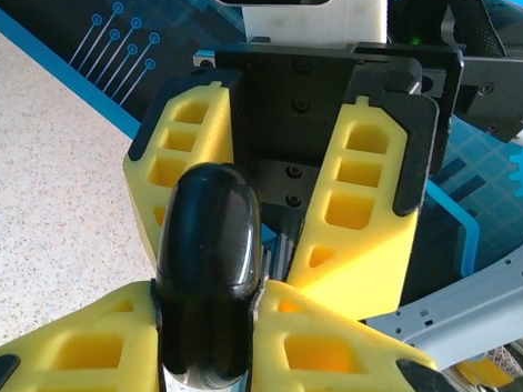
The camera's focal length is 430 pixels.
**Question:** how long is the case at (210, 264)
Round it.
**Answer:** Looks like 4 centimetres.

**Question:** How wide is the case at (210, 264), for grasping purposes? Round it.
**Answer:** 2 centimetres wide.

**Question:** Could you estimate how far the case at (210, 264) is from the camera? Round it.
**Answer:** Its depth is about 8 centimetres.

